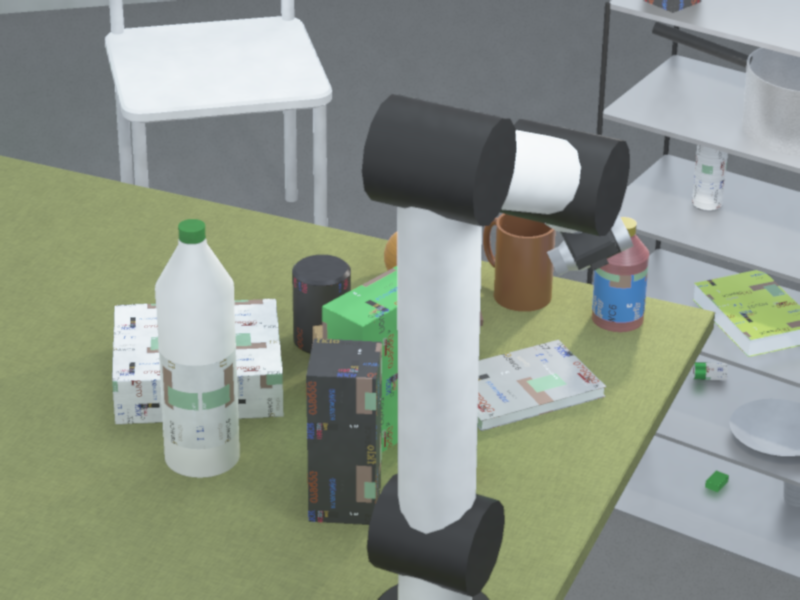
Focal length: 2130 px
### If I'm looking through this camera, how far away is the book located at (x=532, y=384)? Don't use digits.
Two hundred sixty-one centimetres.

### How far away does the bottle located at (x=622, y=287) sit from the point where this was shot? Don't use digits.
Two hundred seventy-one centimetres.

### What depth would a depth sensor at the camera report for the spot at pixel (x=314, y=304)? Don't use digits.
Two hundred sixty-five centimetres.

